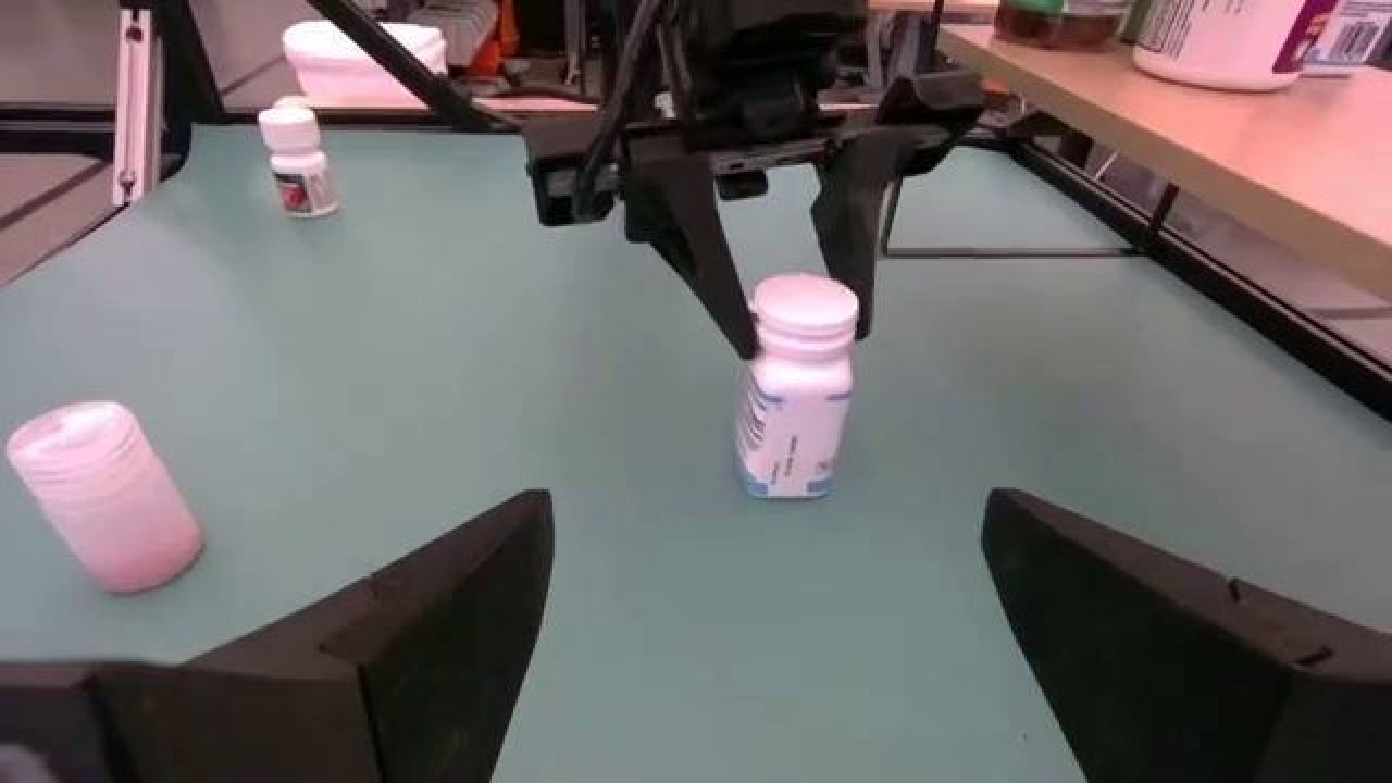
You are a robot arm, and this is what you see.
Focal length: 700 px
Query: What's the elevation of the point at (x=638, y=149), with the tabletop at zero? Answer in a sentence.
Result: Its height is 12.4 cm.
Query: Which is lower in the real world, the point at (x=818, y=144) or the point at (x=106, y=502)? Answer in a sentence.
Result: It's the point at (x=106, y=502).
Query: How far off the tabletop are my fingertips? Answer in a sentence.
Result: The drop is 13.1 cm.
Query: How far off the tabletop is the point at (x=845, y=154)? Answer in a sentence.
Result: It's 12.1 cm up.
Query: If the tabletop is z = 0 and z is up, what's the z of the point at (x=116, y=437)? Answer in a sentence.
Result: It's 5.5 cm up.
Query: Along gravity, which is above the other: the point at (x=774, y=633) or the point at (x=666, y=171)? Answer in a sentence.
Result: It's the point at (x=666, y=171).
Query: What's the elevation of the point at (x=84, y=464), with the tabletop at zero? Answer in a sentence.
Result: It's 5.3 cm up.
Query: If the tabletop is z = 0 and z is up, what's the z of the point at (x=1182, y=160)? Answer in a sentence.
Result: It's 14.2 cm up.
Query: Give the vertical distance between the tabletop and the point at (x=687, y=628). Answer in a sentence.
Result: Its height is 0.0 cm.
